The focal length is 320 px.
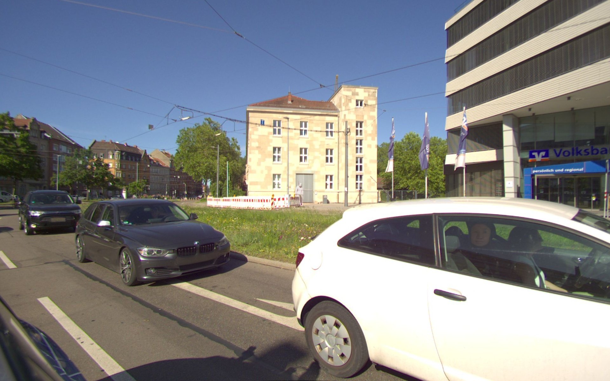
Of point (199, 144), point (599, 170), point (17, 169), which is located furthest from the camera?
point (199, 144)

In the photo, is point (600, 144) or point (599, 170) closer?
point (599, 170)

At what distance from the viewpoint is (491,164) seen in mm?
32010

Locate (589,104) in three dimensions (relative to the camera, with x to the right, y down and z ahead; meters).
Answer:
(23.06, -6.57, 25.28)

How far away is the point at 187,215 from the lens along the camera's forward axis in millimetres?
6990

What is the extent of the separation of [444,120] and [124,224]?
3521 cm

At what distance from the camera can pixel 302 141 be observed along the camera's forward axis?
42.7 meters

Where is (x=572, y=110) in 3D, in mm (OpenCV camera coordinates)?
(23208, -6507, 27022)

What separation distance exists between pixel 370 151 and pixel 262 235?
3585cm

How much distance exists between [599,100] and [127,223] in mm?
32453

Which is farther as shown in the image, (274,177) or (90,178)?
(90,178)

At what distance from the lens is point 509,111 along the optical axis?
2715 cm

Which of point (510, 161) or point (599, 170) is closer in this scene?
point (599, 170)

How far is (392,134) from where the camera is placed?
2423cm

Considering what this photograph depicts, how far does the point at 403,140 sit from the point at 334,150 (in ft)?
105

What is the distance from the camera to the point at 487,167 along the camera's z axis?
32483 millimetres

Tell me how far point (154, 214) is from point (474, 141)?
33549 mm

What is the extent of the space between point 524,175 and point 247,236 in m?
27.3

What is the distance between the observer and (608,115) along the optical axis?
83.5 feet

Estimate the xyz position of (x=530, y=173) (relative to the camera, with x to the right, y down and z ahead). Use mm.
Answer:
(19355, -1287, 26654)

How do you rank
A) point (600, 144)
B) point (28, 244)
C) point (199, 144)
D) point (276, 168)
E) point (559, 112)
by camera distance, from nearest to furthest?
point (28, 244) < point (600, 144) < point (559, 112) < point (276, 168) < point (199, 144)

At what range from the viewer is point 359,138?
42534mm

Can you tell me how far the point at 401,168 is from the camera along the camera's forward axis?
2642 inches
